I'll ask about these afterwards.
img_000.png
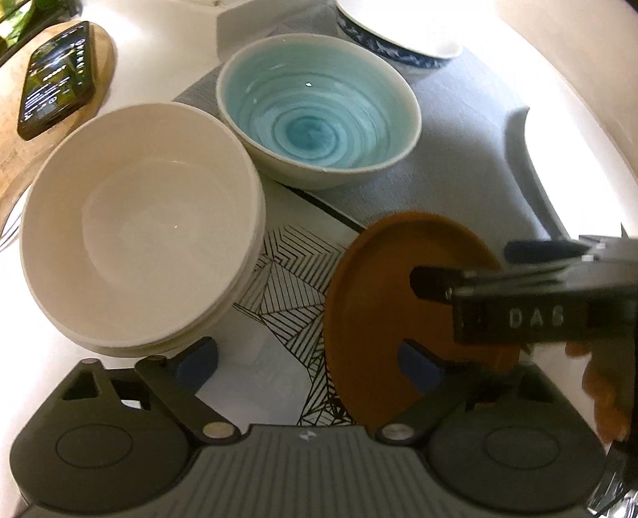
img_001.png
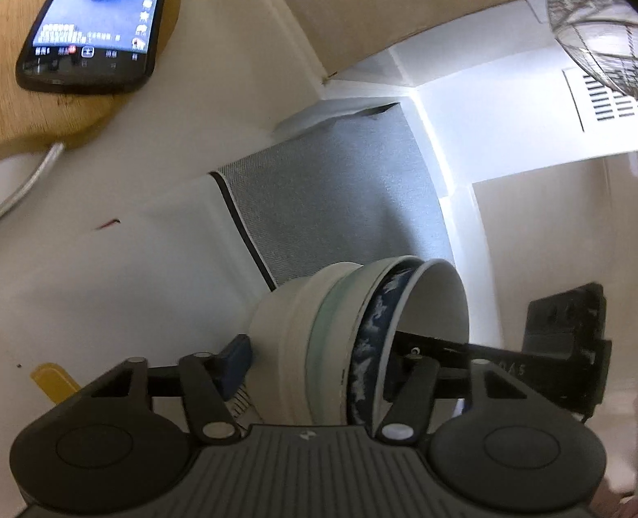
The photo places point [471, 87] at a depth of 13.4 inches.
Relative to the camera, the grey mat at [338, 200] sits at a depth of 10.9 inches.
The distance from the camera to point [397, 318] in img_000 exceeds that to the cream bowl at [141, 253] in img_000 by 1.0 inches.
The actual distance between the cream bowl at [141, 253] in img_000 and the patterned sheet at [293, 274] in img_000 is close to 3.4 inches.
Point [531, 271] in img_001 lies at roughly 21.6 inches from the camera.
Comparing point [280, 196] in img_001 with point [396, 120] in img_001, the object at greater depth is point [396, 120] in img_001.
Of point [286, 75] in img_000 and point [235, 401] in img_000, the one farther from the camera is point [286, 75] in img_000.
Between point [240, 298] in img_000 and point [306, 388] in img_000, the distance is 2.3 inches.
